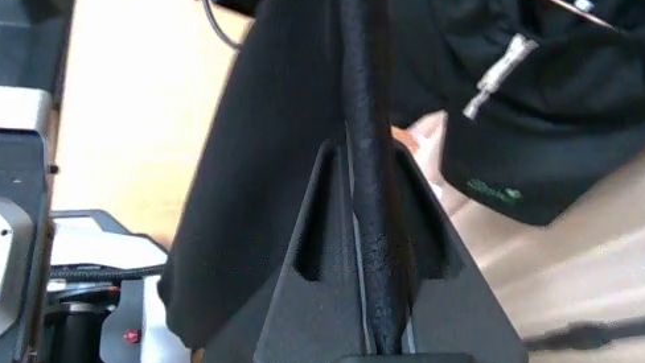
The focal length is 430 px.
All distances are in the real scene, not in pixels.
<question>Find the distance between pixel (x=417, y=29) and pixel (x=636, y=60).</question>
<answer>~291 millimeters</answer>
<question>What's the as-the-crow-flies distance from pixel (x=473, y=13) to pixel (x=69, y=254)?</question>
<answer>~922 millimeters</answer>
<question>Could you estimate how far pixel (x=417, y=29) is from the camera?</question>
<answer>~646 millimeters</answer>
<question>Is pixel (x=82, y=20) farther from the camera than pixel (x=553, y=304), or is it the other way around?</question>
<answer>pixel (x=82, y=20)</answer>
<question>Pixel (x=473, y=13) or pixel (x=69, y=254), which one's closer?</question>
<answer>pixel (x=473, y=13)</answer>
